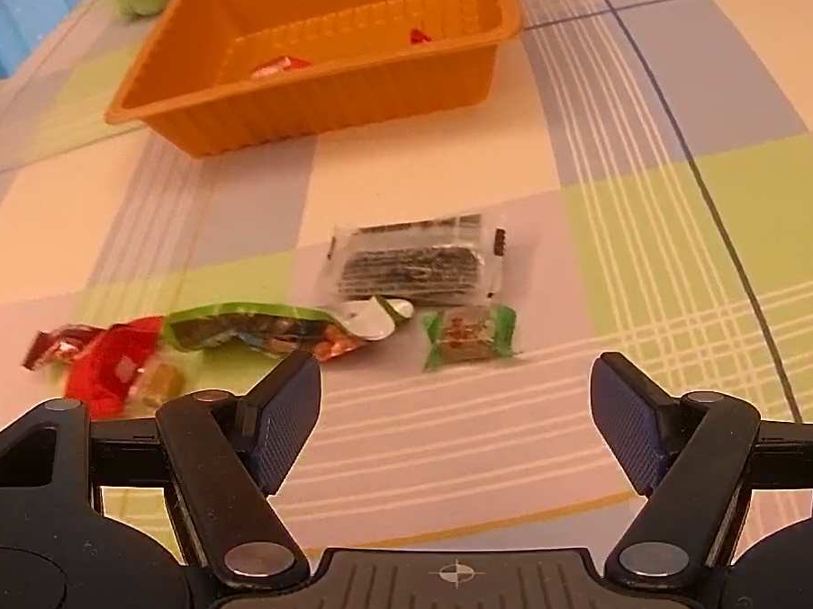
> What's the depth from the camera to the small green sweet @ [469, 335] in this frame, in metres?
Around 0.279 metres.
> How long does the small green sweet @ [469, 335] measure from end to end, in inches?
Around 1.5 inches.
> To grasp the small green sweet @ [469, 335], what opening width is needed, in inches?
Around 1.0 inches.
